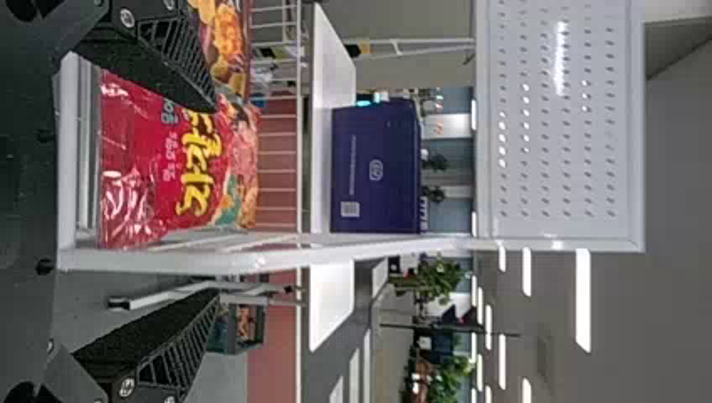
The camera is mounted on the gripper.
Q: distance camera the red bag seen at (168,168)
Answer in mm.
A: About 332 millimetres from the camera.
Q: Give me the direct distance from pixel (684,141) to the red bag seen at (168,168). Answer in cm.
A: Roughly 290.7 centimetres.
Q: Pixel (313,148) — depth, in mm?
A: That's 1252 millimetres.
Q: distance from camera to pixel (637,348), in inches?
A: Roughly 109.4 inches.
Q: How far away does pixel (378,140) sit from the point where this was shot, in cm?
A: Maybe 136.7 centimetres.
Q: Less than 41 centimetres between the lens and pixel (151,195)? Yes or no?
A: yes
